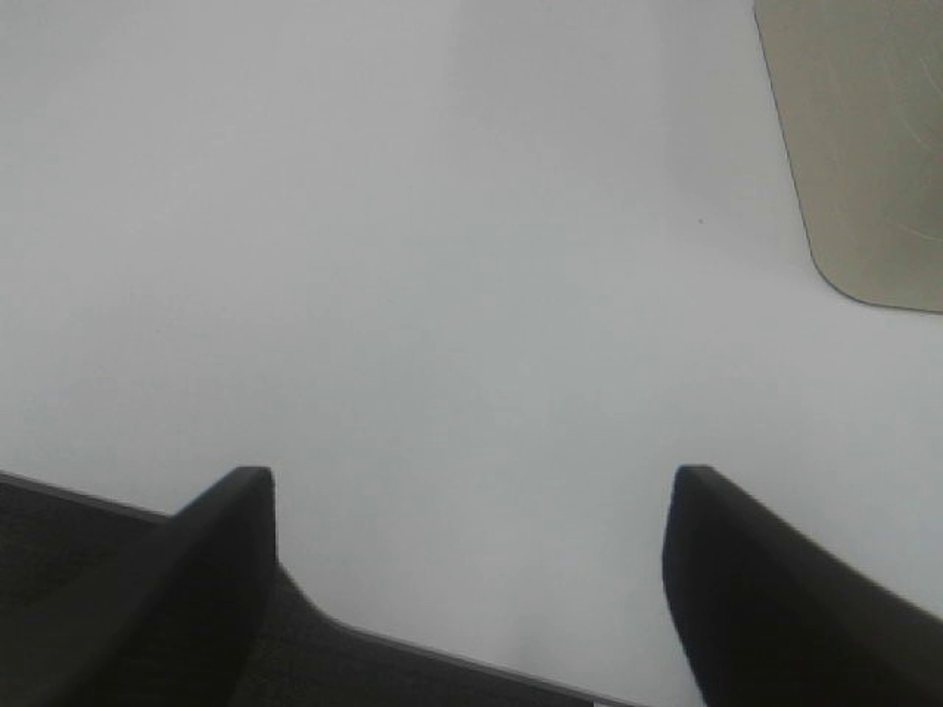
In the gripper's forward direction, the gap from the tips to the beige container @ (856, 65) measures 0.323 m.
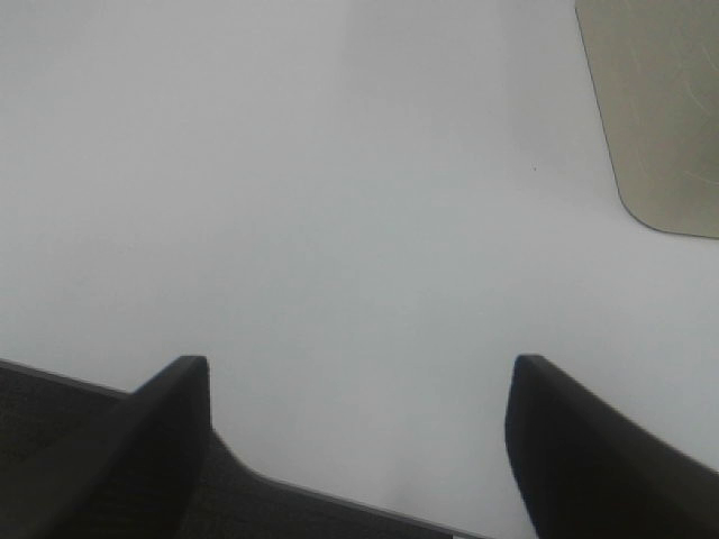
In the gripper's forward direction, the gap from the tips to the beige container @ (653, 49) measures 0.324 m.
